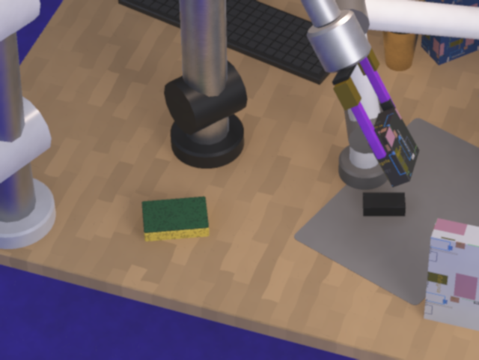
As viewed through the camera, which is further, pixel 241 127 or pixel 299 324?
pixel 241 127

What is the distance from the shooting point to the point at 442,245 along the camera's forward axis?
102.19 inches

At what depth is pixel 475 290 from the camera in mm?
2641

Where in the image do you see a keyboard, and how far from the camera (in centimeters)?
(254, 34), 317.9 centimeters

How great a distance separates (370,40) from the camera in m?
3.187

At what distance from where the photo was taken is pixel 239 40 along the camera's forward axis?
3166mm

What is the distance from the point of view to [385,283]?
9.100 ft

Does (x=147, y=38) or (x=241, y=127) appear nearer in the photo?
(x=241, y=127)

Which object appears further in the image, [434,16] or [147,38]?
[147,38]

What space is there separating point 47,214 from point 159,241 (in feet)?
0.609

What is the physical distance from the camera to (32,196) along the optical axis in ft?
9.300

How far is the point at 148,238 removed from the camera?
111.80 inches

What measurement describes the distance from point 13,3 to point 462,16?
0.720 meters

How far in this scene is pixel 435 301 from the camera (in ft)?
8.810

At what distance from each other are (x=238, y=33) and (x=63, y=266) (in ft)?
2.009

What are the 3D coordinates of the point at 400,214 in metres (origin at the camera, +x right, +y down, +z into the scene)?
(0.261, 0.055, 2.870)

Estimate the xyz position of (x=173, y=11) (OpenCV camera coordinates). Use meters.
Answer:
(-0.121, -0.308, 3.228)

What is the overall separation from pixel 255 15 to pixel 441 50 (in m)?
0.351
